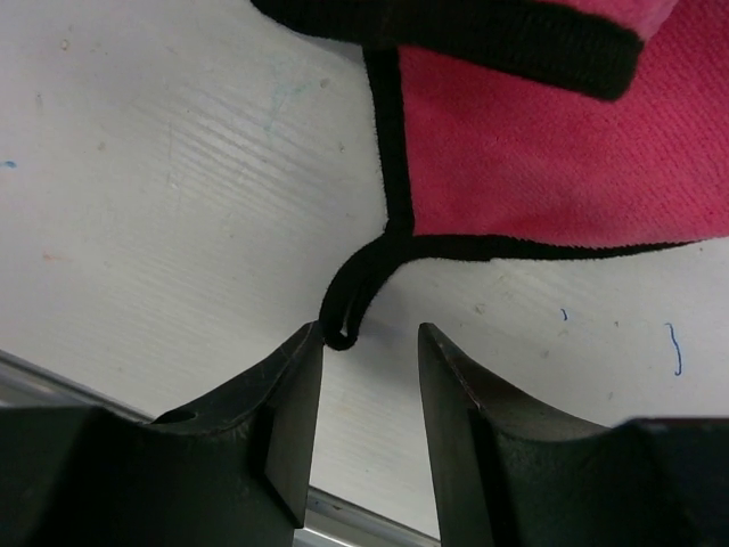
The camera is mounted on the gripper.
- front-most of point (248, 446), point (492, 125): point (248, 446)
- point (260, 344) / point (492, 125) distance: 0.119 m
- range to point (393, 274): 0.164 m
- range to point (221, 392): 0.088 m
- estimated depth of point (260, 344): 0.181 m
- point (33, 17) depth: 0.141 m
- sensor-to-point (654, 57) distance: 0.110 m
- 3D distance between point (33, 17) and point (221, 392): 0.142 m
